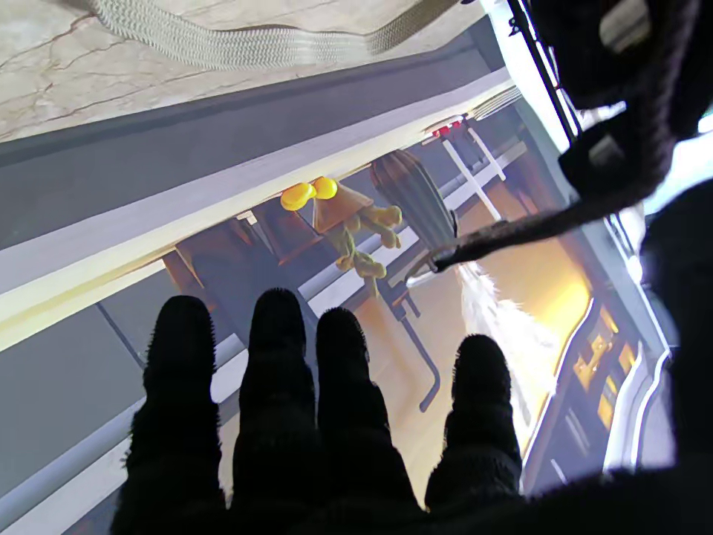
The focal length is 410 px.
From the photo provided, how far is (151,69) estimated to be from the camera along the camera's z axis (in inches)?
13.61

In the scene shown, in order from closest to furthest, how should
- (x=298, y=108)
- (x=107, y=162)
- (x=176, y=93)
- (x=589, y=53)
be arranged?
(x=589, y=53) < (x=107, y=162) < (x=176, y=93) < (x=298, y=108)

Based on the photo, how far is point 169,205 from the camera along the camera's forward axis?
398 millimetres

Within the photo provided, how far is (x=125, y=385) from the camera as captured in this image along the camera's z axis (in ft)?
1.068

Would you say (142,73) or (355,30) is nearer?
(142,73)

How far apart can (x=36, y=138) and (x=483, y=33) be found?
1.015 metres

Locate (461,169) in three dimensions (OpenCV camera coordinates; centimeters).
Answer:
(19.4, -18.3, 75.8)

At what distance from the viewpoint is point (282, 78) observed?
0.545 meters

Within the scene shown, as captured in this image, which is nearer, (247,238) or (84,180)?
(84,180)

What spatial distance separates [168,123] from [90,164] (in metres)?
0.096

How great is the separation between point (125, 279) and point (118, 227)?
5.0 cm

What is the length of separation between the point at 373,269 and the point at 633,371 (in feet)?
2.502

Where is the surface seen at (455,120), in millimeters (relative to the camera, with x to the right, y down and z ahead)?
(198, -296, 818)

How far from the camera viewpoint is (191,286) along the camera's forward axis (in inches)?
15.09

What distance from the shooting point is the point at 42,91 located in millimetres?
295

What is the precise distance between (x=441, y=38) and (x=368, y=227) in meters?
0.502

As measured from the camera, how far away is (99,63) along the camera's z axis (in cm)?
29.9

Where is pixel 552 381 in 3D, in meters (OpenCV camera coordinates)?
(0.338, 0.197, 0.708)

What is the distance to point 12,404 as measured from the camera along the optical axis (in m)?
0.280

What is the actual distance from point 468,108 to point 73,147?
0.745 m

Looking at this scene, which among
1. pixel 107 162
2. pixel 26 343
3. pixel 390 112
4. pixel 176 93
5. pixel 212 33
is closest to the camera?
pixel 26 343

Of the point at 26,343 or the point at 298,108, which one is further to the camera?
the point at 298,108

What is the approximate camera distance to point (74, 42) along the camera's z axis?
263 mm
